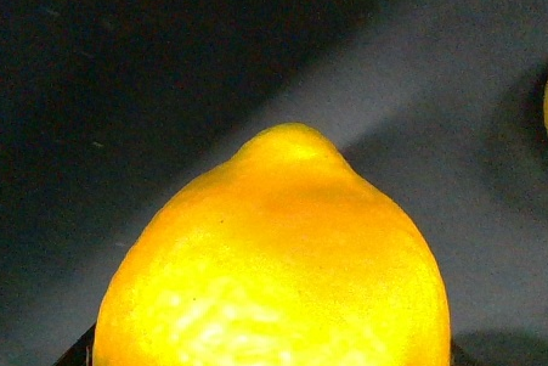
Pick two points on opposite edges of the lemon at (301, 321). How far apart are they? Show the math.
Actual size ≈ 5.9 cm
Endpoints: (97, 321), (448, 321)
Size in the image = 448 − 97 = 351 px
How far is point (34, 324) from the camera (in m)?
0.21
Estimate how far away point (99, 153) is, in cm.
18.5
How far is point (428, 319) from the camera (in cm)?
7.6
